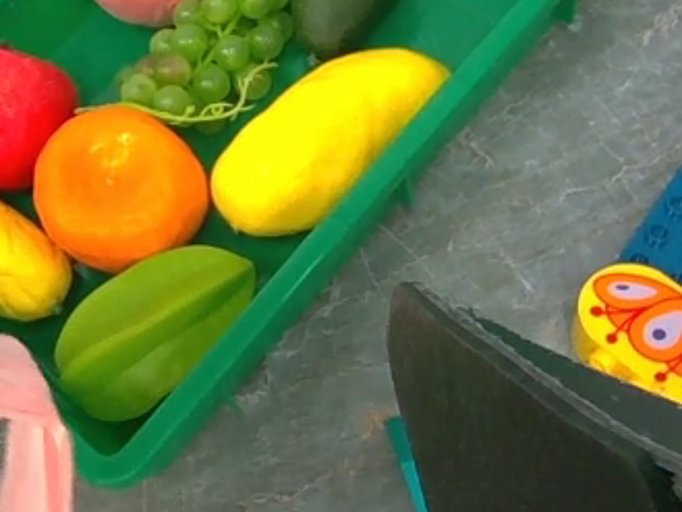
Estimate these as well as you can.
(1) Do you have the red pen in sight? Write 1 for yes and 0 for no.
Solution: 0
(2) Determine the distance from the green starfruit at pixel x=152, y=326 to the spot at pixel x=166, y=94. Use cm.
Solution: 11.7
